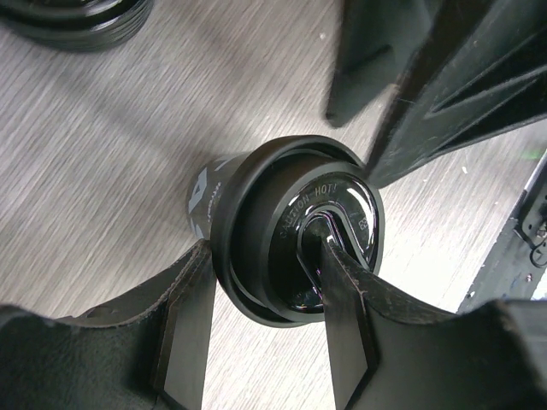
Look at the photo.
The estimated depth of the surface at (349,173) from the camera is 0.134 m.
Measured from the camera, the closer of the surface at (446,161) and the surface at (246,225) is the surface at (246,225).
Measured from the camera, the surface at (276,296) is 0.127 m away.
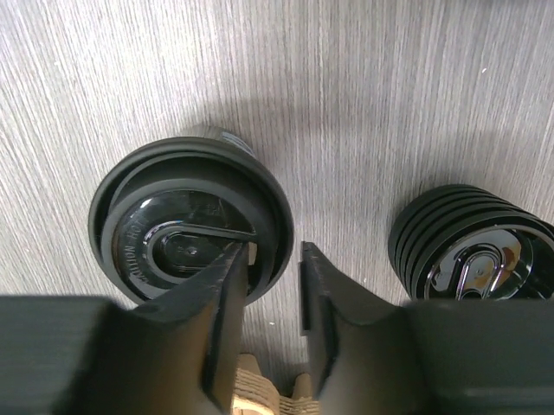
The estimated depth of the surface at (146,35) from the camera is 0.196 m.
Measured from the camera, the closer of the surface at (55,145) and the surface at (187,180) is the surface at (187,180).
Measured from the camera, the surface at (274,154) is 0.233 m away.
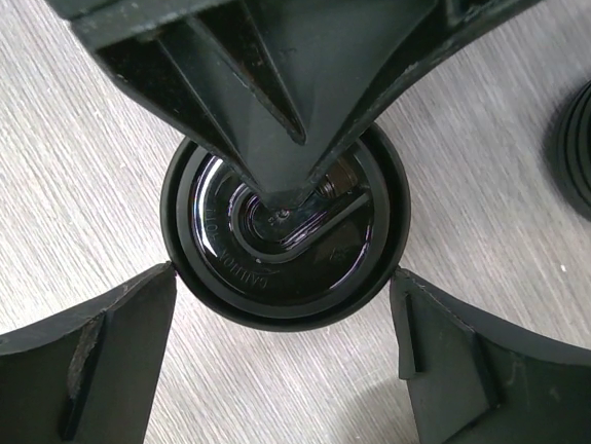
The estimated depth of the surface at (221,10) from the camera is 0.071 m.
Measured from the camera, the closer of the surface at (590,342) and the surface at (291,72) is the surface at (291,72).
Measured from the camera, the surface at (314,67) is 0.085 m away.
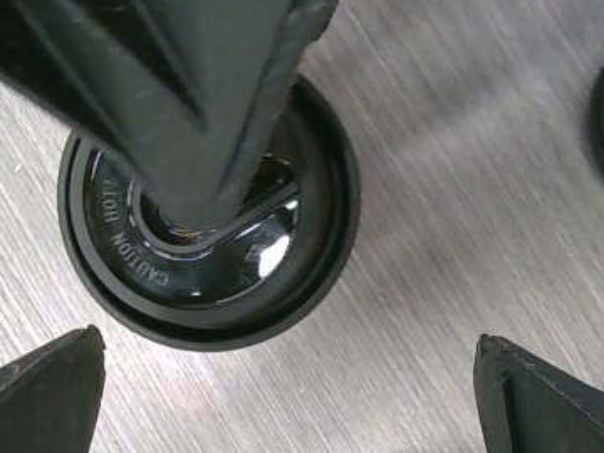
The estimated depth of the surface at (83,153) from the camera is 0.182 m.
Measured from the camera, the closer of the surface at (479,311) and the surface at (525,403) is the surface at (525,403).
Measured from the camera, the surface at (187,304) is 0.181 m away.
